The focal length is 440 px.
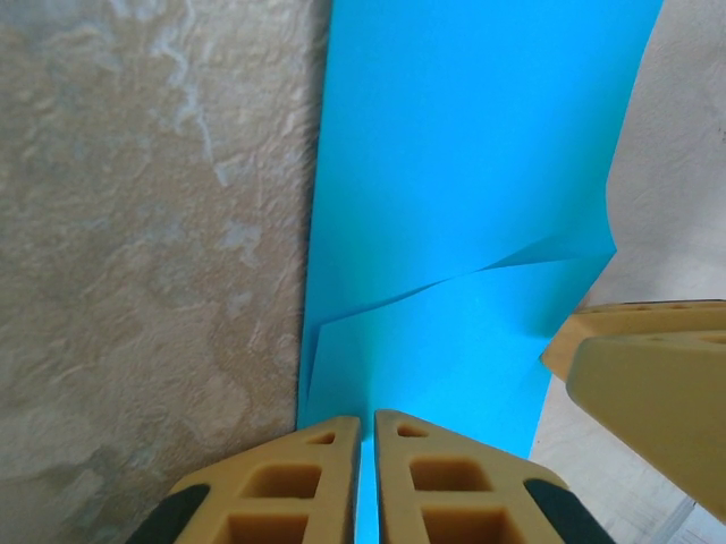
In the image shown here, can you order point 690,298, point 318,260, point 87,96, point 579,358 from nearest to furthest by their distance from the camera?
point 87,96 < point 318,260 < point 579,358 < point 690,298

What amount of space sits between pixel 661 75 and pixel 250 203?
0.421ft

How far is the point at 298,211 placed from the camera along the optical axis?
0.067m

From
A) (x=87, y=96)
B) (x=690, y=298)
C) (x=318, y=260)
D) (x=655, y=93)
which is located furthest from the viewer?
(x=690, y=298)

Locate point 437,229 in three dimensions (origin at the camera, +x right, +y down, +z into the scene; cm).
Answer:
(1.5, -0.8, 8.7)

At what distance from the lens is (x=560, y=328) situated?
0.436ft

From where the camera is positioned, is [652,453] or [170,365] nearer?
[170,365]

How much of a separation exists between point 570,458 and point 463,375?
0.119m

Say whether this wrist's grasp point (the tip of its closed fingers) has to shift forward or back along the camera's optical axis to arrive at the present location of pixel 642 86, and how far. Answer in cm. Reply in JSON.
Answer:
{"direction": "forward", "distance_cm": 2.6}

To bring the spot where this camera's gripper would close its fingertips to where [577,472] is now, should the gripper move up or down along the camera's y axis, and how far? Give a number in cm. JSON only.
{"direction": "down", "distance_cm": 6.2}

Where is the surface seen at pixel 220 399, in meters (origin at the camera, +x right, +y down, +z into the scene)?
(-0.022, 0.021, 0.070)

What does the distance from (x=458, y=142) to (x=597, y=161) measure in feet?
0.186

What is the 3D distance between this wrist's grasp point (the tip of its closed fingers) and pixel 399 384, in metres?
0.013

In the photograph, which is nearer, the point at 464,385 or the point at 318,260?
the point at 318,260

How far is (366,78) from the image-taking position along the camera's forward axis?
0.217 feet

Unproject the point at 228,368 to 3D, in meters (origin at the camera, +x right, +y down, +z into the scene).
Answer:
(-0.020, 0.016, 0.069)

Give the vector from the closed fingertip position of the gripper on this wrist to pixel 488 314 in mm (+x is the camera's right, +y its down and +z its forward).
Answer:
(31, -23, 15)

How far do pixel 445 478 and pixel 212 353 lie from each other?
0.141ft

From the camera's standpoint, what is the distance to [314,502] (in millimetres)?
59

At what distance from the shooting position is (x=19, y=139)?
0.045 meters

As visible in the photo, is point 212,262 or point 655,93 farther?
point 655,93

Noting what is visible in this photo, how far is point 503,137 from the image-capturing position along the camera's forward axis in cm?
8.9

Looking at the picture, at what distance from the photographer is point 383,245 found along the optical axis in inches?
3.15

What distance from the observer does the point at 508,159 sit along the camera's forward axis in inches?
3.65

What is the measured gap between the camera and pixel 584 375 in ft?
0.338

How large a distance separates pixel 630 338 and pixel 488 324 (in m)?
0.032
